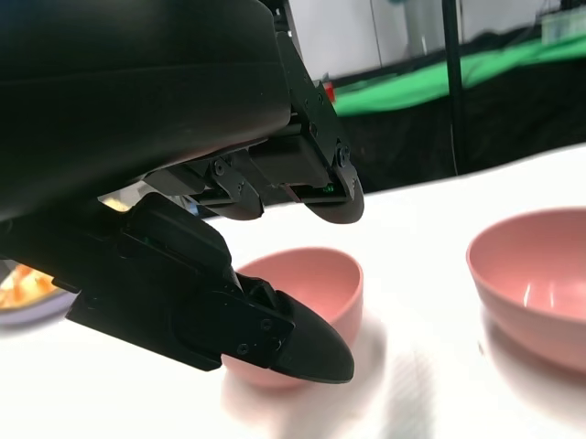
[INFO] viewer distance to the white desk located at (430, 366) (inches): 9.1
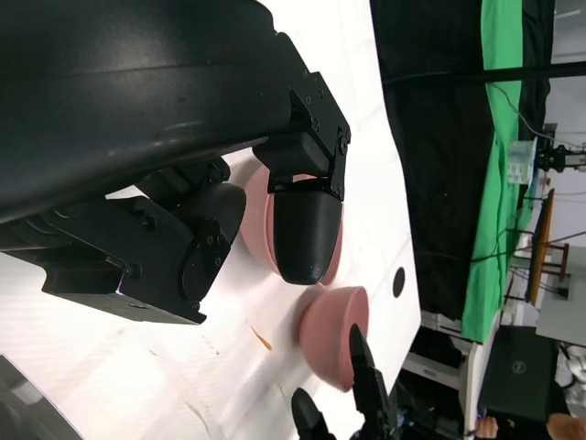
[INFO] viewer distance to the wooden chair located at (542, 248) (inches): 44.1
